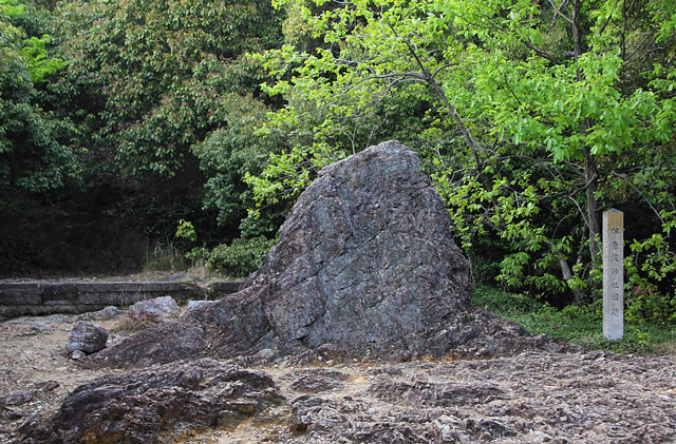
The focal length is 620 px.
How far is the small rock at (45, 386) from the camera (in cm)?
529.3
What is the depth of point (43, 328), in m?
8.500
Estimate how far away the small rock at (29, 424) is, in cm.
412.1
